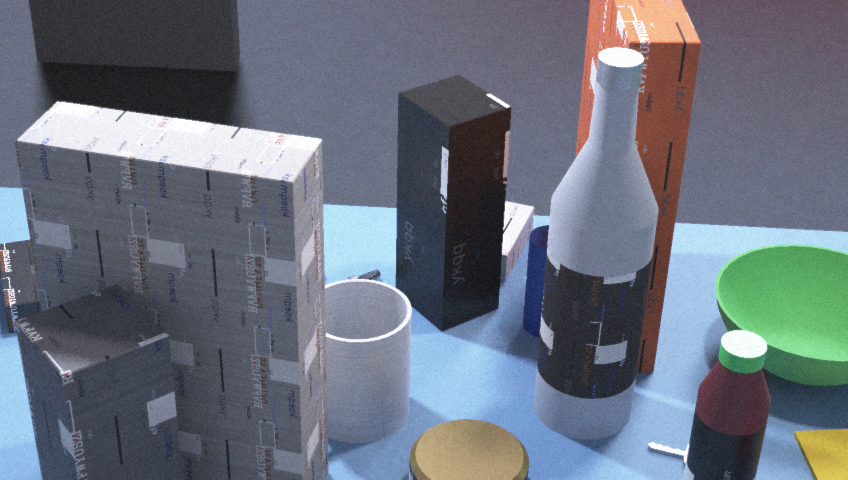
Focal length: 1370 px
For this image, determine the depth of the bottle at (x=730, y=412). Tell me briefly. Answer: 91.2 centimetres.
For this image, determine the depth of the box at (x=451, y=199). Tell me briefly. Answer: 108.6 centimetres.
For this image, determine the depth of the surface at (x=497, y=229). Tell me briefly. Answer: 113.5 centimetres.
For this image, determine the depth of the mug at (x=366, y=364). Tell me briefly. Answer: 99.4 centimetres.
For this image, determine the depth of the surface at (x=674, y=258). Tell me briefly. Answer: 125.7 centimetres.
